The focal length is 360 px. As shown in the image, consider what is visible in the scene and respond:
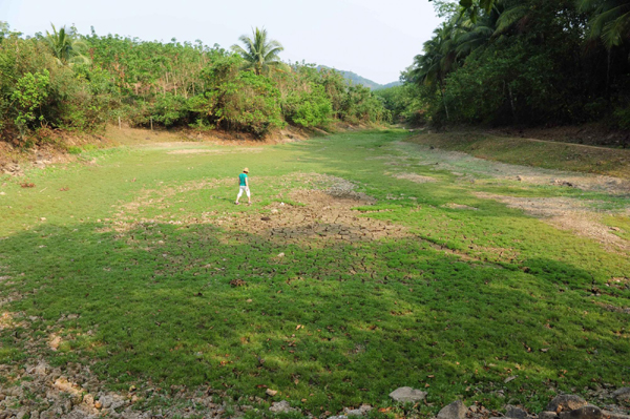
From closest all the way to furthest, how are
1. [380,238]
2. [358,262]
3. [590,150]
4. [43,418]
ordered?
[43,418]
[358,262]
[380,238]
[590,150]

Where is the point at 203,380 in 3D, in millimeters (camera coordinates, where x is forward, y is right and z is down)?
(4824, -1513, 2315)

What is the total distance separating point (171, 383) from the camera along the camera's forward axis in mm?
4777

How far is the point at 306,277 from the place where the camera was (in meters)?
8.02

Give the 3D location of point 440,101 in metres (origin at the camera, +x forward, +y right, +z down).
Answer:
(46.44, 16.34, -14.08)

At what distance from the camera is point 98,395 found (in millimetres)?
4559

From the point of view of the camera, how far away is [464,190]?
17.0 meters

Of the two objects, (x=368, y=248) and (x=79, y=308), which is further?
(x=368, y=248)

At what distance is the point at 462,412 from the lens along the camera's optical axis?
403 centimetres

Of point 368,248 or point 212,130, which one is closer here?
point 368,248

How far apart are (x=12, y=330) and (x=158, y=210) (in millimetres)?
7983

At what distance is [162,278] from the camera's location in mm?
7871

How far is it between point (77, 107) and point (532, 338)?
2951 cm

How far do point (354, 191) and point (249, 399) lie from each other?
13.1 meters

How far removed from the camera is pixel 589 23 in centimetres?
2373

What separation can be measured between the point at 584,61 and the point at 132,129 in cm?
4332

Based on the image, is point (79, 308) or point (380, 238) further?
point (380, 238)

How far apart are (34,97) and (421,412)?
26331 millimetres

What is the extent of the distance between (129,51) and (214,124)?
1949 centimetres

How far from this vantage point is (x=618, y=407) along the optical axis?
413cm

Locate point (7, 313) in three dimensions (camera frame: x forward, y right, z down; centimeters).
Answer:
(634, -546, 185)

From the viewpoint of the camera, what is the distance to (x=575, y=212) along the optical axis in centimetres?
1248

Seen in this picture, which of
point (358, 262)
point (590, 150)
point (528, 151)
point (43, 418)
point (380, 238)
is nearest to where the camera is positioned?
point (43, 418)
